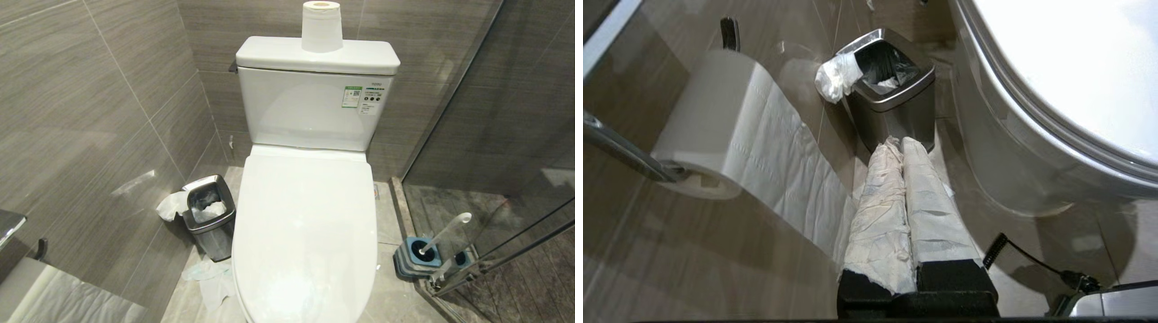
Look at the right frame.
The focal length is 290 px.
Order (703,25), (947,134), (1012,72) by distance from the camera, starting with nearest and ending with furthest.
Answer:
1. (703,25)
2. (1012,72)
3. (947,134)

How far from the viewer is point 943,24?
101.0 cm

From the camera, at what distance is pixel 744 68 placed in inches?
8.44

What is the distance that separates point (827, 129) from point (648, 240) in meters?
0.47

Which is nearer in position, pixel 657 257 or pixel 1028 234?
pixel 657 257

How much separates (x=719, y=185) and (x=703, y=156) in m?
0.04

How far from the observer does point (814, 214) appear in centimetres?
30.8

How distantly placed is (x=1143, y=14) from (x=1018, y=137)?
214mm

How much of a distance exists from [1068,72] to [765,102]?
355 mm

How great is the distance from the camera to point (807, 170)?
29.3cm

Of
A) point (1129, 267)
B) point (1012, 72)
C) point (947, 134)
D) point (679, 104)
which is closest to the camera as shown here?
point (679, 104)

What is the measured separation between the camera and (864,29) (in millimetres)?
1052

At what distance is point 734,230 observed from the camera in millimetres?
326

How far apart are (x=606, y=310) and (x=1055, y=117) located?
44.3 centimetres

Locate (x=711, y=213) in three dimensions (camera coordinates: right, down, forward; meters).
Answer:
(-0.160, 0.047, 0.290)

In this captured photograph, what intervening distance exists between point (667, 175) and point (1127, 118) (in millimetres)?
422

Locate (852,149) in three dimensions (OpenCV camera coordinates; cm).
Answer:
(-5.8, -5.0, 85.9)

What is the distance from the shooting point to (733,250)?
1.060 ft

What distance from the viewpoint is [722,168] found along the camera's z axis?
0.18 meters

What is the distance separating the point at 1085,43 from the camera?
37.2 cm

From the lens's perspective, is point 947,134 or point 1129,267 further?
point 947,134

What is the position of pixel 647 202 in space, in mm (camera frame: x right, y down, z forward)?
(-173, 28, 223)

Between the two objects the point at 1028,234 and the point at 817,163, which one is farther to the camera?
the point at 1028,234
